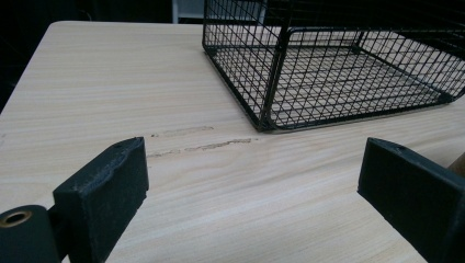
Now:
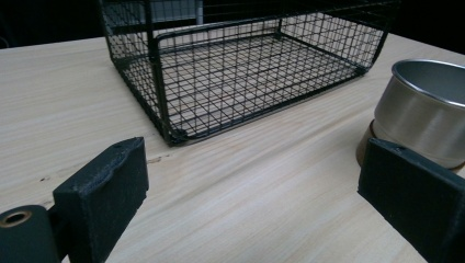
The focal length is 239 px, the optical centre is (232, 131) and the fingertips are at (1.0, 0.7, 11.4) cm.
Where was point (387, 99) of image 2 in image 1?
out of view
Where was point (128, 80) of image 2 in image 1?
[220, 66]
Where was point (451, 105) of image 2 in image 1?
out of view
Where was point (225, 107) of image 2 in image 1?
[309, 107]
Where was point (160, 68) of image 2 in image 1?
[283, 57]
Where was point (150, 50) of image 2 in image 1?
[281, 41]
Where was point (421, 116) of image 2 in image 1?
out of view
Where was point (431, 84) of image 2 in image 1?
out of view
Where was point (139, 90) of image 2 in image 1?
[229, 76]
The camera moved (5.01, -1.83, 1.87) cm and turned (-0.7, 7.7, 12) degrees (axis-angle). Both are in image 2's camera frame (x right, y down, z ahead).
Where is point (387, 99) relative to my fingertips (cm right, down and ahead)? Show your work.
In image 1: out of view, so can't triangulate
Estimated depth ≈ 17.3 cm
Right of the camera = (x - centre x) * depth / focal length = (387 - 232) * 17.3 / 239 = 11.2 cm
Down from the camera = (y - centre y) * depth / focal length = (99 - 131) * 17.3 / 239 = -2.3 cm
From the fingertips = (right, down, depth) - fingertips = (11.2, -2.3, 17.3) - (1.0, 0.7, 11.4) = (10.2, -3.0, 5.9) cm
Between the fingers? no
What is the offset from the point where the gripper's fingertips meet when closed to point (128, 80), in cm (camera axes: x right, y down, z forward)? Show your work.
In image 1: (220, 66)
Lens distortion: small
With the camera's turn undone = (220, 66) rotated by (0.7, -7.7, -12) degrees = (174, 69)
Shift in x = 174 - 128 = 46 px
Pixels from centre = 174 - 232 = -58 px
Depth = (focal length * move right - pixels from centre * move ahead) / shift = (239 * 5.01 - (-58) * 1.87) / 46 = (1197.39 - (-108.46)) / 46 = 1305.85 / 46 = 28.4 cm
Right of the camera ≈ -12.5 cm
Down from the camera ≈ -6.2 cm
From the fingertips = (right, down, depth) - fingertips = (-12.5, -6.2, 28.4) - (1.0, 0.7, 11.4) = (-13.5, -6.9, 17.0) cm
Between the fingers? no
